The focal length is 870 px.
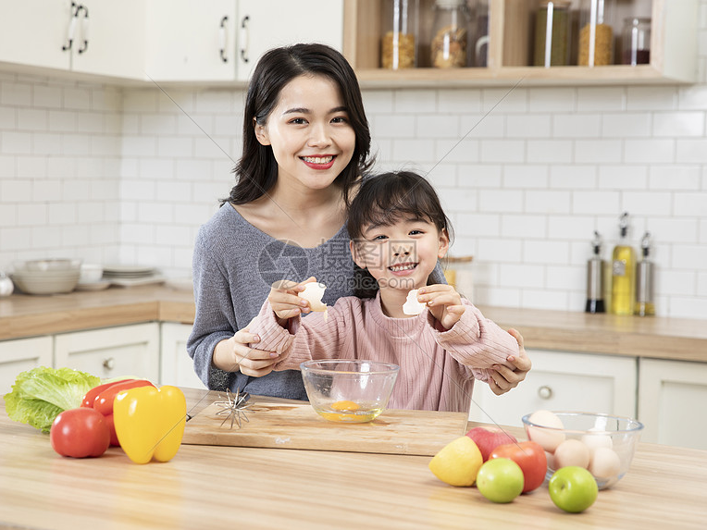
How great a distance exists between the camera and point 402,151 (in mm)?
3694

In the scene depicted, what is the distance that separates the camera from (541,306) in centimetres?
351

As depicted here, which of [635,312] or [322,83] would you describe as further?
[635,312]

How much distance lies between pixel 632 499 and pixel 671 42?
2199mm

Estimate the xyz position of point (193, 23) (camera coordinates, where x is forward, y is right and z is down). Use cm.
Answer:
(359, -66, -100)

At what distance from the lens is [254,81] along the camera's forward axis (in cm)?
192

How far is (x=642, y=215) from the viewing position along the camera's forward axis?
3.34 m

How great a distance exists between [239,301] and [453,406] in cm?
56

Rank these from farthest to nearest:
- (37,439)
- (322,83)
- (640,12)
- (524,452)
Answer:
(640,12) > (322,83) > (37,439) > (524,452)

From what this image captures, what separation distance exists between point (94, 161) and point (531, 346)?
88.9 inches

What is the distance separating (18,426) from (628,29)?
2.42 metres

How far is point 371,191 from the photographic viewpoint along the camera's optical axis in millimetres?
1863

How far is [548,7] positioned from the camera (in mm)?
3166

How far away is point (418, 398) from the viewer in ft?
5.96

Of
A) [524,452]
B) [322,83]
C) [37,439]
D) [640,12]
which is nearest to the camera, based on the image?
[524,452]

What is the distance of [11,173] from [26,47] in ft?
2.11

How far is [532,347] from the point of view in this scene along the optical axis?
297 centimetres

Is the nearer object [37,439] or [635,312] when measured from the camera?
[37,439]

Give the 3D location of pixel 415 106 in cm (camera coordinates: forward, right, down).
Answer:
(365, 26, -66)

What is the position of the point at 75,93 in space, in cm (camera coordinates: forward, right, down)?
(391, -126, -77)

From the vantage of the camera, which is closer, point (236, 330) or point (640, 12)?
point (236, 330)

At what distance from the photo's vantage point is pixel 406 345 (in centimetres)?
186

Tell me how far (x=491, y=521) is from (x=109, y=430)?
0.66 m
